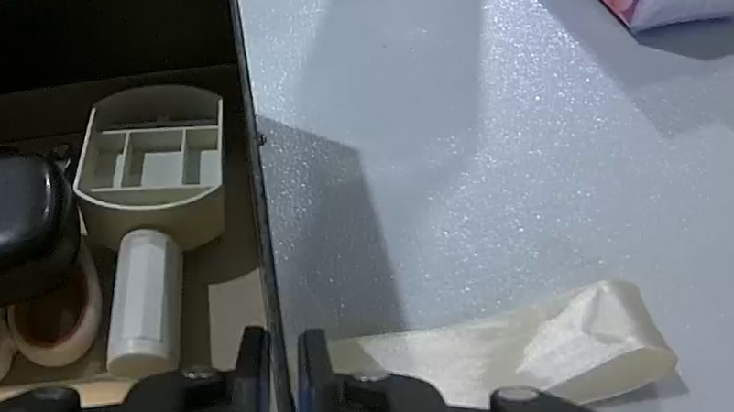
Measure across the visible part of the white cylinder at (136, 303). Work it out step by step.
Real size ≈ 2.0 cm
Endpoints: (112, 302), (181, 305)
Size in pixels = √((181 − 112)² + (305 − 302)²) = 69 px
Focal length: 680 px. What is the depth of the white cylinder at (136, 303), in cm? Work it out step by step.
Distance = focal length × real size ÷ size in pixels = 680 × 2.0 ÷ 69 = 19.7 cm
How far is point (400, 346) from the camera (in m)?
0.195
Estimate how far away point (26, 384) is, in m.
0.186
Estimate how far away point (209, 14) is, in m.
0.230
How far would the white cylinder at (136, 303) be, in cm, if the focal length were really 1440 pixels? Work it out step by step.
Distance = focal length × real size ÷ size in pixels = 1440 × 2.0 ÷ 69 = 41.7 cm
